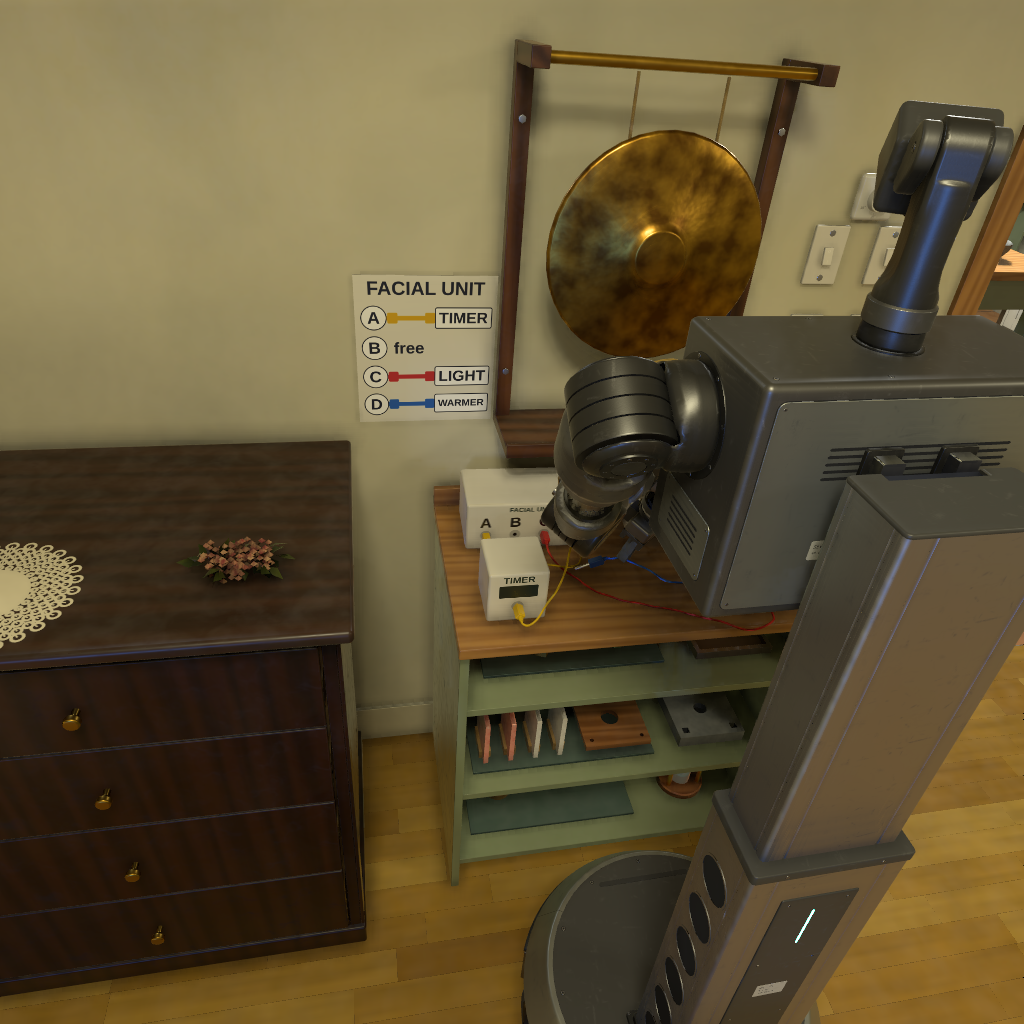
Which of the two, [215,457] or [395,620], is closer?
[215,457]

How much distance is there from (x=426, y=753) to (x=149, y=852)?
840 millimetres

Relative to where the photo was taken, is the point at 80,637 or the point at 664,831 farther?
the point at 664,831

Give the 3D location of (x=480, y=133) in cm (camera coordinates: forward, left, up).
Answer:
(126.9, 5.3, 64.2)

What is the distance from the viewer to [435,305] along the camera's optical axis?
1.419 meters

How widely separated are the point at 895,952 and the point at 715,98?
183.0 cm

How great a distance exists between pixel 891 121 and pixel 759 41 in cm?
31.5

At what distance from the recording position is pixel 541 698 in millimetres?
1449

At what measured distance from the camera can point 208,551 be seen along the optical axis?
3.934 feet

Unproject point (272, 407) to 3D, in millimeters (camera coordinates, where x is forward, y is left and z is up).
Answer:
(1480, 474, 207)

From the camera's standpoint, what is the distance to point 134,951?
1.473 m

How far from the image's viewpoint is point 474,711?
1.416 meters

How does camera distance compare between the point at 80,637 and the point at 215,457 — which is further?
the point at 215,457

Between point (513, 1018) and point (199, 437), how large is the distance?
133.7cm

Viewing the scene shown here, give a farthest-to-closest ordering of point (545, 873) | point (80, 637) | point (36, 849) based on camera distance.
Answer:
1. point (545, 873)
2. point (36, 849)
3. point (80, 637)

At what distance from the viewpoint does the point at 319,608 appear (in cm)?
110.7

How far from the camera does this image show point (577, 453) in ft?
2.399

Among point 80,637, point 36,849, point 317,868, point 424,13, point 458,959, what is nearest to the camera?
point 80,637

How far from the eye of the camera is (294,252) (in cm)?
132.3

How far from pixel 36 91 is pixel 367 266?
0.543 metres

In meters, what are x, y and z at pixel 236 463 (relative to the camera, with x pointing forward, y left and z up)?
(1.422, 0.524, 0.092)

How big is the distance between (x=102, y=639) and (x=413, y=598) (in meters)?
0.862

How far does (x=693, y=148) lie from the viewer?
1216 mm
